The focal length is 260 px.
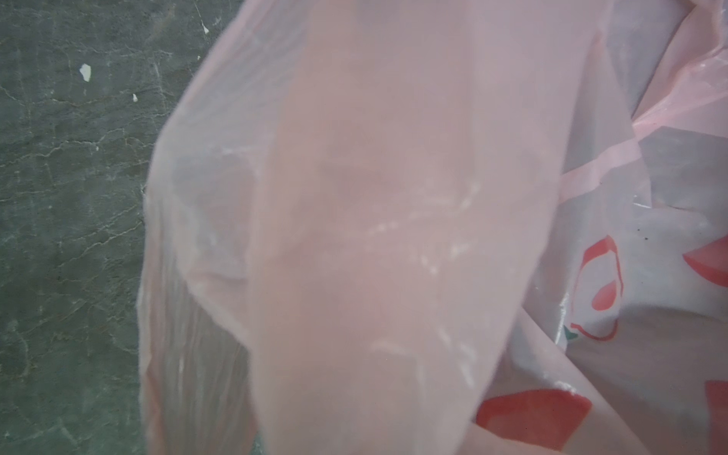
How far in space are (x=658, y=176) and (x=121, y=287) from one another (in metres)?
0.279

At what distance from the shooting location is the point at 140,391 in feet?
0.408

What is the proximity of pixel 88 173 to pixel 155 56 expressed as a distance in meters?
0.071

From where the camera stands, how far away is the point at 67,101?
14.1 centimetres

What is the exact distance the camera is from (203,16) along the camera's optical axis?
5.72 inches

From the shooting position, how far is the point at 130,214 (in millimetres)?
134

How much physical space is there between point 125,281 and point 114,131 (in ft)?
0.255

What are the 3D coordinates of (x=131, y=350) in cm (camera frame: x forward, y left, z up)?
(12.7, 11.4, -5.6)

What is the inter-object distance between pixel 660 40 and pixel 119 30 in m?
0.308

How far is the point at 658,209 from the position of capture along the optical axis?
5.23 inches

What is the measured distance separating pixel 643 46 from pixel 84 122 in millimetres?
313

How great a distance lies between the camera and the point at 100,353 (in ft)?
0.417

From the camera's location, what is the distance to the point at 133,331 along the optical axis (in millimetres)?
128

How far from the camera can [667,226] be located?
127mm

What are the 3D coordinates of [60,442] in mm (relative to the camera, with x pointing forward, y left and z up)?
(123, 142, -94)

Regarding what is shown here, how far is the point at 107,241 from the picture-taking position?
13.3 centimetres

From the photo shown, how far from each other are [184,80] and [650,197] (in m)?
0.258

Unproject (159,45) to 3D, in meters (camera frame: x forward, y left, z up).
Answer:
(0.144, 0.118, 0.099)
